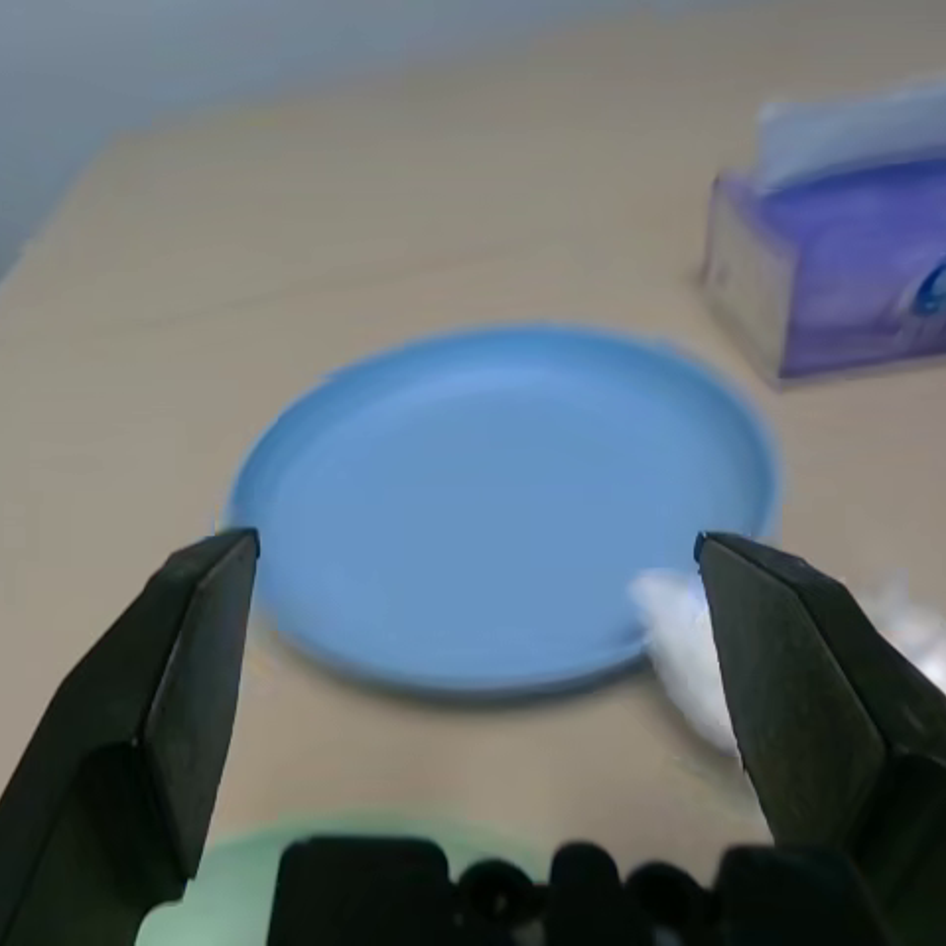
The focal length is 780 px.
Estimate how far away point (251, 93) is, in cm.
130.9
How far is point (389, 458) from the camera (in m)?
0.319
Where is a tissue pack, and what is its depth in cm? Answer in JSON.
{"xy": [874, 245], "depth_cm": 28.3}
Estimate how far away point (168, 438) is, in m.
0.377
